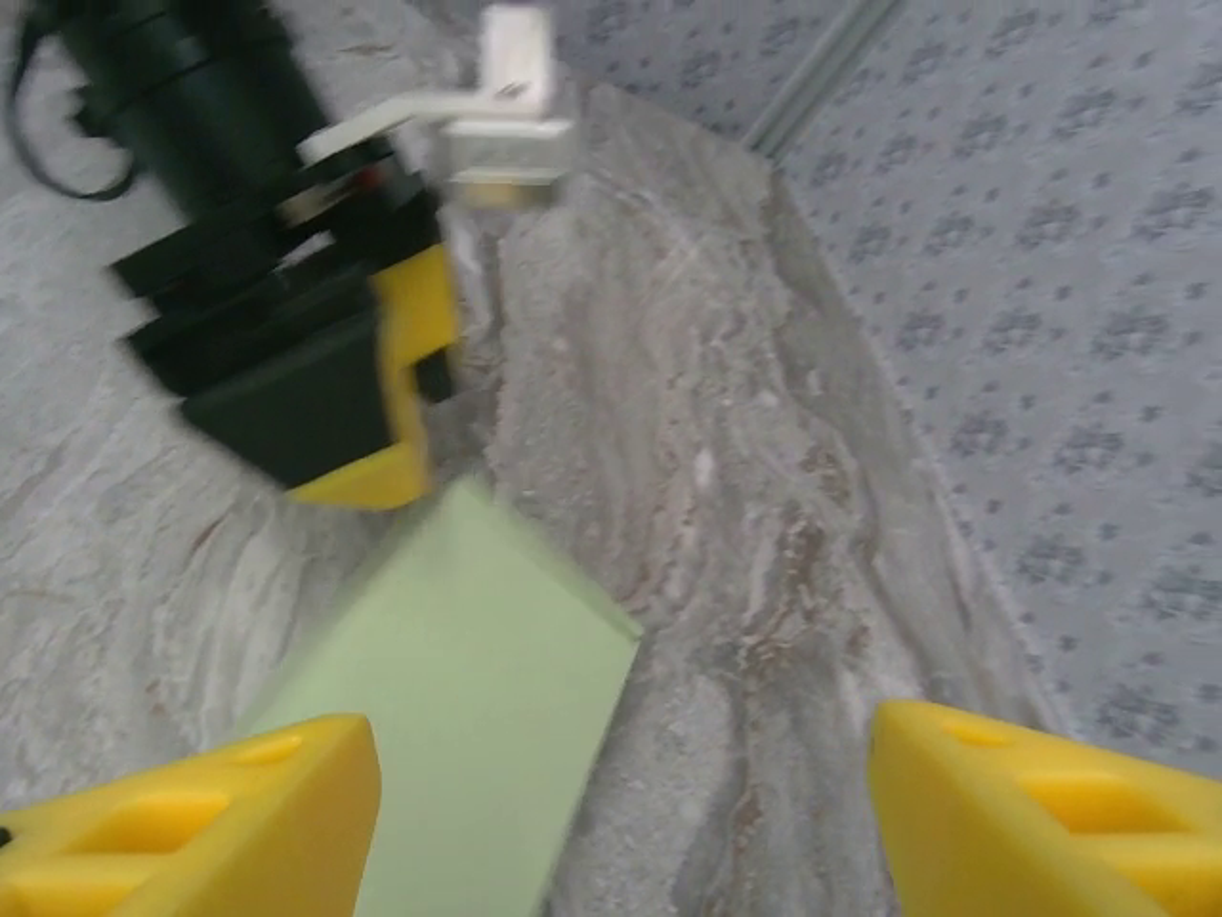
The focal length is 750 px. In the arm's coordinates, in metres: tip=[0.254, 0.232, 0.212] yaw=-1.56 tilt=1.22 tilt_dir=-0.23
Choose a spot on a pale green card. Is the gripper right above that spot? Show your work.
Pale green card: pixel (482, 654)
Spot straight below the gripper: below the image
Gap right in the image: about 0.038 m
Gap up in the image: about 0.081 m
Image right, in the arm's axes = (cos(yaw), sin(yaw)) = (cos(-1.56), sin(-1.56)) = (0.011, -1.000)
Image up, in the arm's axes = (-sin(yaw), cos(yaw)) = (1.000, 0.011)
Move = gap right * image right + gap up * image up = 0.038 * (0.011, -1.000) + 0.081 * (1.000, 0.011) = (0.081, -0.037) m
Goal = tip + move = (0.254, 0.232) + (0.081, -0.037) = (0.335, 0.195) m
Distance to move = sqrt(0.081^2 + (-0.037)^2) = 0.089 m
Lined up (within 0.02 m)? 0.089 >= 0.02, so no
